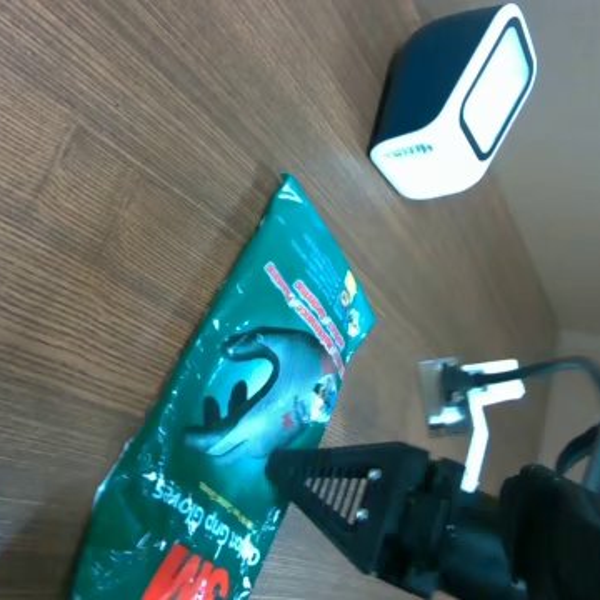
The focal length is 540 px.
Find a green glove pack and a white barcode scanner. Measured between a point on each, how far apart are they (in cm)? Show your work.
Green glove pack: at (187, 507), depth ≈ 26.7 cm
White barcode scanner: at (464, 64), depth ≈ 35.8 cm
Offset across the image ≈ 31.3 cm
Depth offset = 35.8 − 26.7 = 9.1 cm
Straight-line distance = √(offset across the image² + depth offset²) = √(31.3² + 9.1²) = 32.6 cm
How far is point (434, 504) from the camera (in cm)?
25.8
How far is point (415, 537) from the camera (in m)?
0.256
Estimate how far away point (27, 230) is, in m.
0.211
